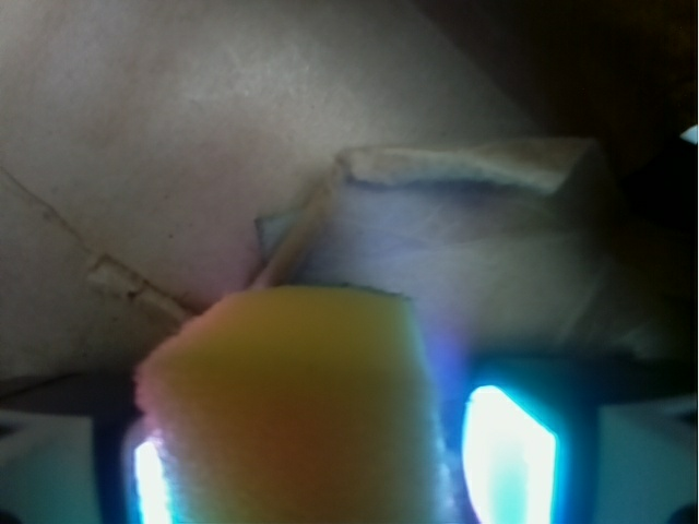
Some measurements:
Depth reading at the surface at (262, 63)?
(a) 0.060 metres
(b) 0.091 metres
Answer: (a) 0.060 metres
Depth reading at the surface at (504, 104)?
(a) 0.111 metres
(b) 0.069 metres
Answer: (b) 0.069 metres
Depth reading at the surface at (398, 268)?
(a) 0.069 metres
(b) 0.032 metres
Answer: (a) 0.069 metres
Depth reading at the surface at (489, 271)?
(a) 0.123 metres
(b) 0.070 metres
(c) 0.214 metres
Answer: (b) 0.070 metres
Depth reading at the surface at (316, 258)?
(a) 0.035 metres
(b) 0.068 metres
Answer: (b) 0.068 metres
Depth reading at the surface at (303, 44)?
(a) 0.172 metres
(b) 0.102 metres
(c) 0.061 metres
(d) 0.288 metres
Answer: (c) 0.061 metres
If I drew a straight line from the surface at (316, 258) to the surface at (303, 44), how long would it be?
(a) 0.038 metres
(b) 0.024 metres
Answer: (a) 0.038 metres
